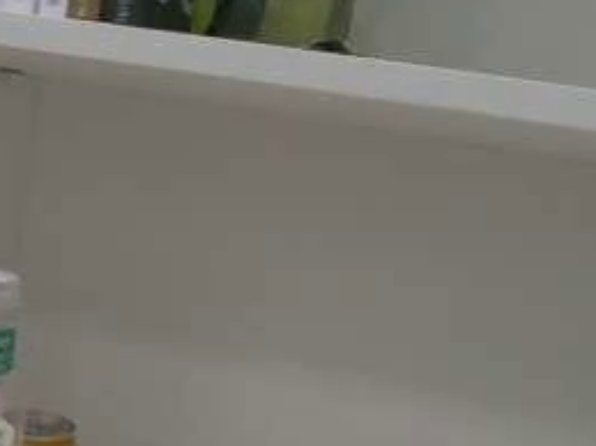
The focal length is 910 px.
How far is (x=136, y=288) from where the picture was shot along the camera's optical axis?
71.0 centimetres

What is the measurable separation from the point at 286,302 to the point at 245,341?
45 millimetres

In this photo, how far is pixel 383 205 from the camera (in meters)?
0.666

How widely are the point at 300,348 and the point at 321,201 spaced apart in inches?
4.41

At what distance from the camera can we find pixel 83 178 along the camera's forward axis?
717 mm

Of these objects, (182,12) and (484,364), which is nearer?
(182,12)

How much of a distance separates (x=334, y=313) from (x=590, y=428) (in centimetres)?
20.0

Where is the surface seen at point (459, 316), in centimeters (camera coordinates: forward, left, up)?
(65.6, -11.6, -6.8)

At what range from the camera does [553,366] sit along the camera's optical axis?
642 millimetres

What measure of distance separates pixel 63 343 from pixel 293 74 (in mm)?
385

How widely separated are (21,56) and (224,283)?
244 mm

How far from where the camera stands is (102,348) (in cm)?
71.8

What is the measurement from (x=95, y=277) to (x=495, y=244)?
1.021 feet

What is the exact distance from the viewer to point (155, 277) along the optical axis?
70.6 centimetres

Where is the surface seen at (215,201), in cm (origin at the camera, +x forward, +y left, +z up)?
(69.4, 6.4, 1.6)

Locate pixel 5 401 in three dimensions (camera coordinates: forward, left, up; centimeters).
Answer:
(51.0, 17.0, -10.3)

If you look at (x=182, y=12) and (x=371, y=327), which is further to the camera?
(x=371, y=327)

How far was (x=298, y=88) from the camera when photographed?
44.1cm

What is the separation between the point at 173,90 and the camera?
1.964 ft

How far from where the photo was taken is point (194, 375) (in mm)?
702
